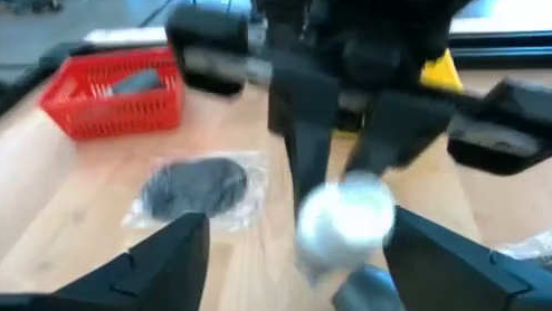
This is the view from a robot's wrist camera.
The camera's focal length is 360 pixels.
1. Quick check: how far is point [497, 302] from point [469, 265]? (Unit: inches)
Roughly 0.3 inches in a straight line.
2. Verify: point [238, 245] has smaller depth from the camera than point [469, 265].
no
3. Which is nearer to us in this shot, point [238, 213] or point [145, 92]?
It's point [238, 213].
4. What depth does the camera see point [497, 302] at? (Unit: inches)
Estimated at 2.5 inches.
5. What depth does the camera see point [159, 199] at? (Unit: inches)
12.7 inches or so.
